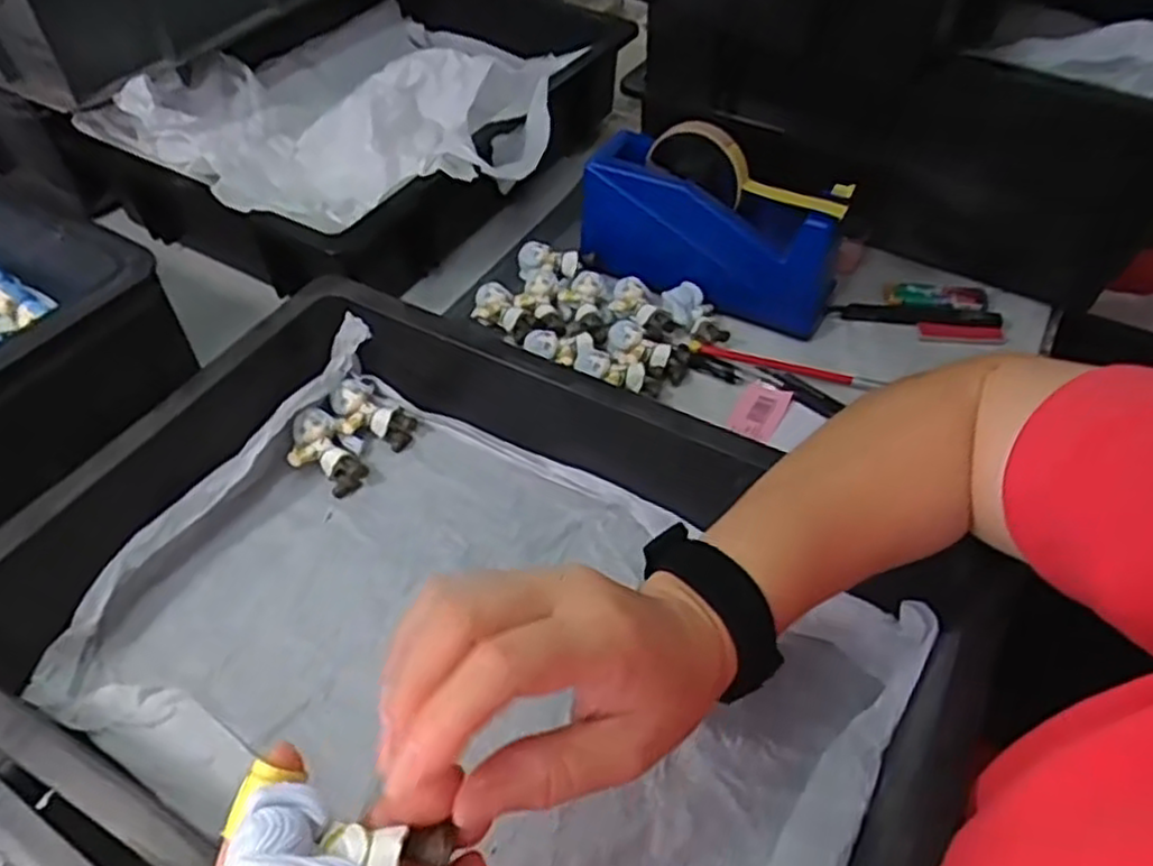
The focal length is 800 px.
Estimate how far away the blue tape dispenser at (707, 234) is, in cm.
59.9
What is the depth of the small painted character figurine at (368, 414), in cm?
55.3
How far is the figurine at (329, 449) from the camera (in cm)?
53.2
